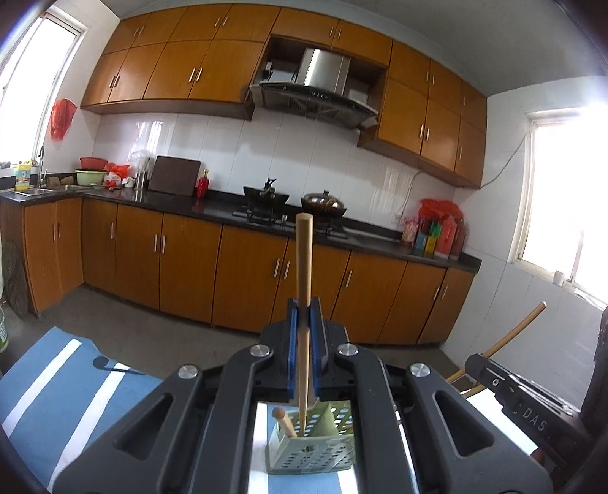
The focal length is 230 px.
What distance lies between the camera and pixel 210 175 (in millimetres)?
1738

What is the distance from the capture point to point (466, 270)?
155.7 cm

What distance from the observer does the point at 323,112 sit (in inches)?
59.59

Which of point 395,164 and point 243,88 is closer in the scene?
point 243,88

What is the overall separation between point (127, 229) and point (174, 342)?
0.784 meters

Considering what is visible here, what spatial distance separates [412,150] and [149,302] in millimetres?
2189

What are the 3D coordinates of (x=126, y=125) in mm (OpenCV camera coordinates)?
(-1689, -1168, 1511)

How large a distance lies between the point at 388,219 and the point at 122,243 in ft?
7.014

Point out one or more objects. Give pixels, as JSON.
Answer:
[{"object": "wooden handle", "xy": [304, 258]}, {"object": "green perforated holder", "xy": [326, 452]}]

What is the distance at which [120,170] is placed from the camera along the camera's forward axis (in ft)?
4.912

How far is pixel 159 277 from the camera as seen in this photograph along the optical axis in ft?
4.283

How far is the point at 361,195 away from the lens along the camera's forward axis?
1.922 meters

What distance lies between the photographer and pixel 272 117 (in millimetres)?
1687

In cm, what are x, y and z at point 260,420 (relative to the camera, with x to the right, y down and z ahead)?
(-7.2, 29.1, 31.0)

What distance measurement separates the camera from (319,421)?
0.810 ft

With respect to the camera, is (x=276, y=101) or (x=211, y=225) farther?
(x=276, y=101)

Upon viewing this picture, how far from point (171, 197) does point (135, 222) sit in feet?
1.288
